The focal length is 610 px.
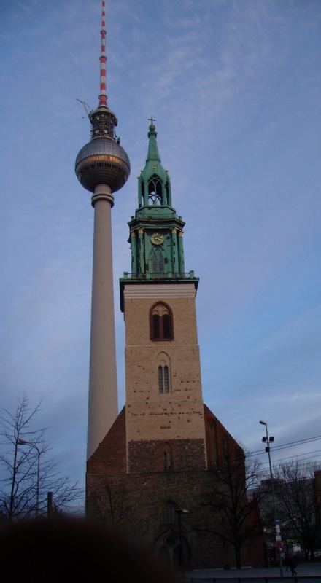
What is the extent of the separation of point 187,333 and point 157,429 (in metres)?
7.83

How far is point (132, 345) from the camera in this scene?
45.8 meters

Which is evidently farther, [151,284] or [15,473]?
[151,284]

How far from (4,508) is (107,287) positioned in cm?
3621

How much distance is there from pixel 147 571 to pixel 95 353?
5315 centimetres

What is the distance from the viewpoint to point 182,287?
48344 millimetres

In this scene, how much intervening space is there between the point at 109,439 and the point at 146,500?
4.87 metres

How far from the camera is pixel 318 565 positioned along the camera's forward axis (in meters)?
42.3

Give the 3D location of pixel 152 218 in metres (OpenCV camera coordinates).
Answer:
(-0.72, -6.26, 52.25)

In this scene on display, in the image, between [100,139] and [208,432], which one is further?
[100,139]

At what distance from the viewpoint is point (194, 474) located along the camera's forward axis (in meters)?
42.0

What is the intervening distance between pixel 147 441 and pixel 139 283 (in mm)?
12530

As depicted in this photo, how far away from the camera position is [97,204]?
208 ft

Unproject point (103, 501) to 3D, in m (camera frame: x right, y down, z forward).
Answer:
(-3.75, 13.75, 39.75)

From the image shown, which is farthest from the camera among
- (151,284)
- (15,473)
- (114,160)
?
(114,160)

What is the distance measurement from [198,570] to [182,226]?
27.5 meters

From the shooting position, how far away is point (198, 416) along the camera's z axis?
44.0 m

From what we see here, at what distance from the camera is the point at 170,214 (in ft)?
174

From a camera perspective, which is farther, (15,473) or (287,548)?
(287,548)

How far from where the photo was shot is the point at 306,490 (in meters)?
67.4

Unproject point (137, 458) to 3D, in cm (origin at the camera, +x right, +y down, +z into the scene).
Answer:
(-160, 1158, 4212)

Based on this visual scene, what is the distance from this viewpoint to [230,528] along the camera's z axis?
131 ft

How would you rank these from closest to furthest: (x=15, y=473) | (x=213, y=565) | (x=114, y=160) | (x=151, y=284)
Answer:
1. (x=15, y=473)
2. (x=213, y=565)
3. (x=151, y=284)
4. (x=114, y=160)
